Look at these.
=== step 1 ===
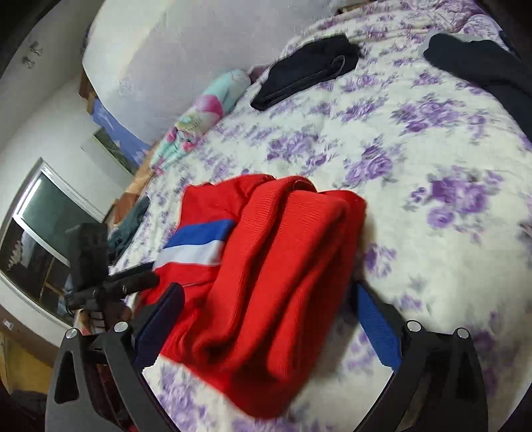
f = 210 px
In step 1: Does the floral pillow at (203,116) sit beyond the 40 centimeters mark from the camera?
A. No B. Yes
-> B.
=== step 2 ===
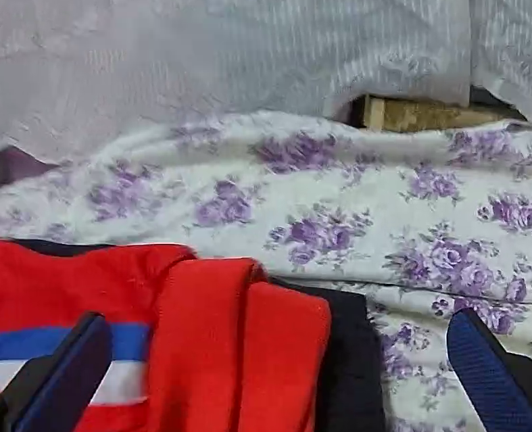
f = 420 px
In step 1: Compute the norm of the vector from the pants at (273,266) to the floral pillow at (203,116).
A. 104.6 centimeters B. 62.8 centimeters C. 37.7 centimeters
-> B.
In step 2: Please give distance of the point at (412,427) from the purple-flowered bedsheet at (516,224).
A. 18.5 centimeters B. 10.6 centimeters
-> A.
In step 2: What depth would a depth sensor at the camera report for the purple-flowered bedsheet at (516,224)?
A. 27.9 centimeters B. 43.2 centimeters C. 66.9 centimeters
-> A.
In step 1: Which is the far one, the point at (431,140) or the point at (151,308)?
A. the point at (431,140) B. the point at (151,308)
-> A.
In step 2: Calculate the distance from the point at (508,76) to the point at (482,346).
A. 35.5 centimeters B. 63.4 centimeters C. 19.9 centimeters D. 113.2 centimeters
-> A.
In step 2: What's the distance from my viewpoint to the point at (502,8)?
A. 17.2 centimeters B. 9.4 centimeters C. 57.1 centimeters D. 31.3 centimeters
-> D.
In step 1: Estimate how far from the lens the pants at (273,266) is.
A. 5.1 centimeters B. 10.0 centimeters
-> B.
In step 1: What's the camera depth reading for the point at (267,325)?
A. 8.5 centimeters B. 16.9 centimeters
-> A.
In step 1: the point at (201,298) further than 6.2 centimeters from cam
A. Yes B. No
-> A.
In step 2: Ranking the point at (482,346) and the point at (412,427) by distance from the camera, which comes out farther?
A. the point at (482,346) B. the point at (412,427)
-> B.
